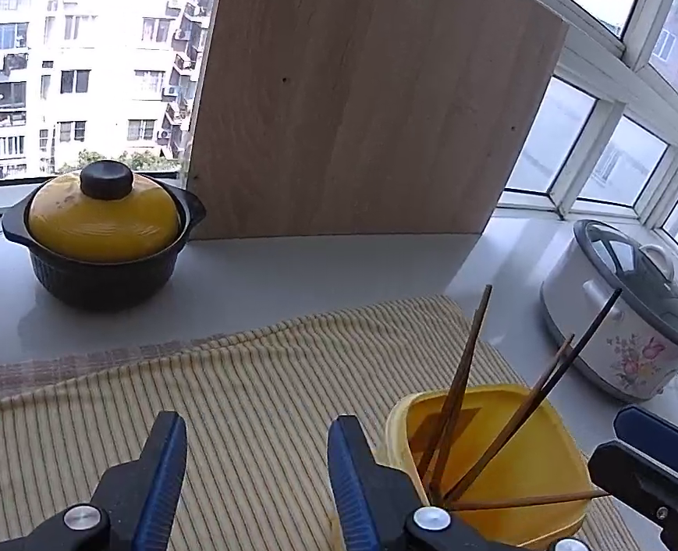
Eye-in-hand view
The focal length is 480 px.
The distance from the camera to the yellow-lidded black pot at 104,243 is 37.4 centimeters.
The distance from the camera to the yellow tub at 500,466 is 34.1 centimeters.
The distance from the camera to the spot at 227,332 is 46.1 centimeters.
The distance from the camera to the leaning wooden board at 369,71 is 53.0 centimeters.
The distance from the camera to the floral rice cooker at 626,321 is 54.0 centimeters.
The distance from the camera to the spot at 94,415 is 33.0 centimeters.
